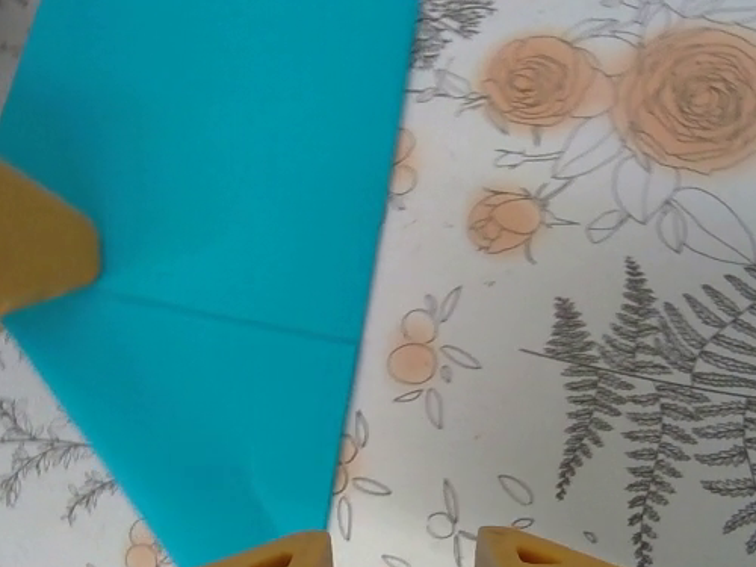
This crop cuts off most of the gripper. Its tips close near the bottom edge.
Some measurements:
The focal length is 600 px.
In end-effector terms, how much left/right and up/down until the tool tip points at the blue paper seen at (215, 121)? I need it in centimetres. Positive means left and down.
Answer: [5.1, -5.5]
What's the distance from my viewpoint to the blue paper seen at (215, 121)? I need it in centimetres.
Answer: 16.1
